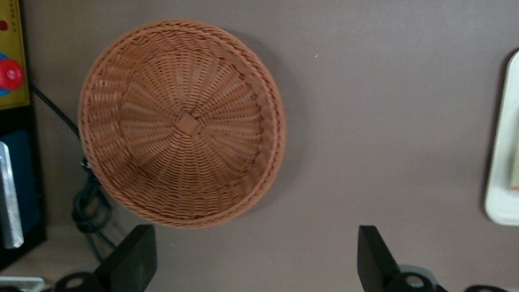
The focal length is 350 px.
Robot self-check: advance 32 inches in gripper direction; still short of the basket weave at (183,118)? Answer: no
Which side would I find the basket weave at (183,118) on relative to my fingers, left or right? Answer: left
